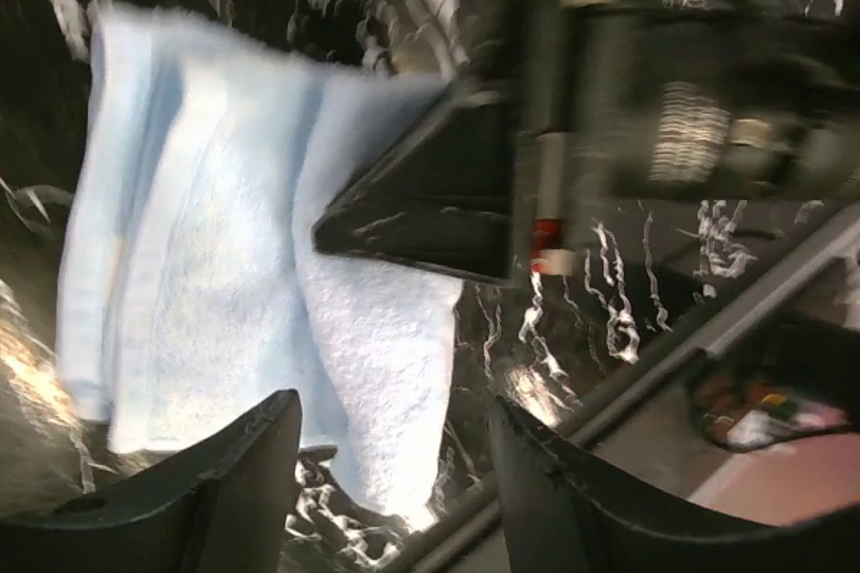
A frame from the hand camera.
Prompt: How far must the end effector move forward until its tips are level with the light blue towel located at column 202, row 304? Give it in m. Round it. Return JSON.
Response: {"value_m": 0.08}

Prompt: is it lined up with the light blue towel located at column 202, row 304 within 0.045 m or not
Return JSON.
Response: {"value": false}

